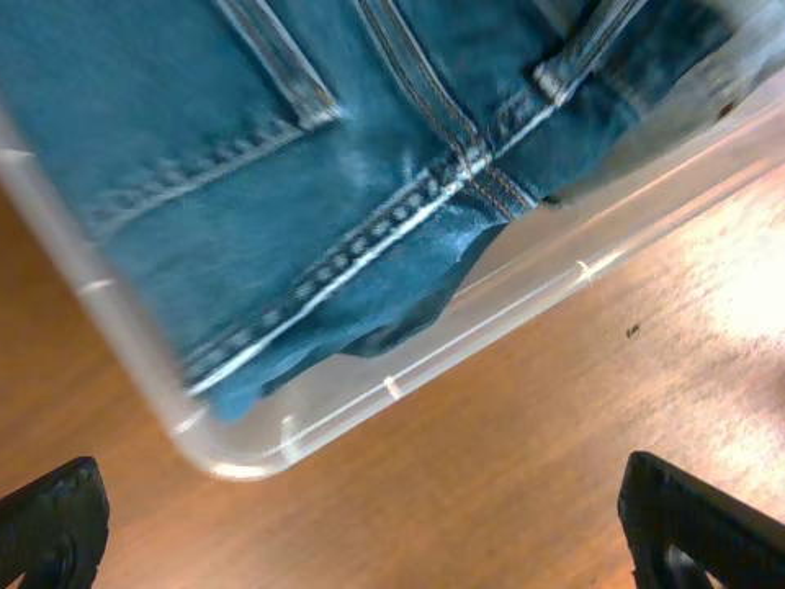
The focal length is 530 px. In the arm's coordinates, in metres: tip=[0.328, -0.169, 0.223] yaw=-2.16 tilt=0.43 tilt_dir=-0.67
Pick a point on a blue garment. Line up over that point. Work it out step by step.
Blue garment: at (288, 146)
Going straight down, the gripper lands at: (354, 380)
Error right in the image ≈ -0.025 m
Error up in the image ≈ 0.082 m
Image right, in the arm's axes = (cos(yaw), sin(yaw)) = (cos(-2.16), sin(-2.16)) = (-0.556, -0.831)
Image up, in the arm's axes = (-sin(yaw), cos(yaw)) = (0.831, -0.556)
Move = error right × image right + error up × image up = -0.025 × (-0.556, -0.831) + 0.082 × (0.831, -0.556) = (0.082, -0.025) m
Goal = tip + move = (0.328, -0.169) + (0.082, -0.025) = (0.410, -0.194) m
Distance to move = √(0.082² + (-0.025)²) = 0.086 m
Lined up before the move (within 0.02 m)? 0.086 ≥ 0.02, so no
